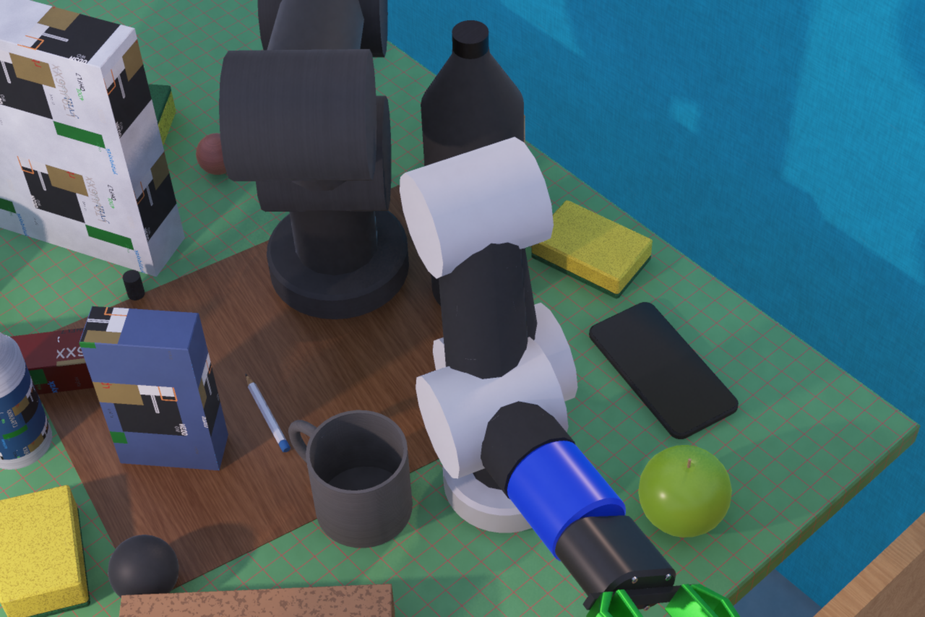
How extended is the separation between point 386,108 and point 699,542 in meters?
0.470

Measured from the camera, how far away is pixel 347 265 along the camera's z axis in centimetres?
143.2

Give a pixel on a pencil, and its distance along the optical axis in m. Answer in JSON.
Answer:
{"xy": [267, 415], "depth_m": 1.368}

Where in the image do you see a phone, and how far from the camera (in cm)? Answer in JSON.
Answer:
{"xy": [663, 370], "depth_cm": 139.0}

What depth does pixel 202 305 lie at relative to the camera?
1465 mm

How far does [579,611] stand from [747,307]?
1.202ft

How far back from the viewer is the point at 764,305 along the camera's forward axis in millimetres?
1787

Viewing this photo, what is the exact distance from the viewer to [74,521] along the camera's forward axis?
4.175 ft

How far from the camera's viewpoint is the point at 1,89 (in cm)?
136.7

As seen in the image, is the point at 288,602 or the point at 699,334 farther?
the point at 699,334

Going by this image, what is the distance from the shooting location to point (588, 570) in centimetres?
101.0

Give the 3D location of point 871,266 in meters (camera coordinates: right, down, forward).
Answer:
(0.430, -0.044, 1.602)

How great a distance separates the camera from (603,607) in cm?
96.4

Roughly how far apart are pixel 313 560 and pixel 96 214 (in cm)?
41.3

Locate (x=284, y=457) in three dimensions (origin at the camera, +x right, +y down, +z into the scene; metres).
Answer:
(-0.157, 0.132, 1.347)

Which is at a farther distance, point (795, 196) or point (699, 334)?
point (795, 196)

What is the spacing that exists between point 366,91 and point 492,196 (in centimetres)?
15.1

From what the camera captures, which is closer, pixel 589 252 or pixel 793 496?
pixel 793 496

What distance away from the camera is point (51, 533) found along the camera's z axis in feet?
4.128
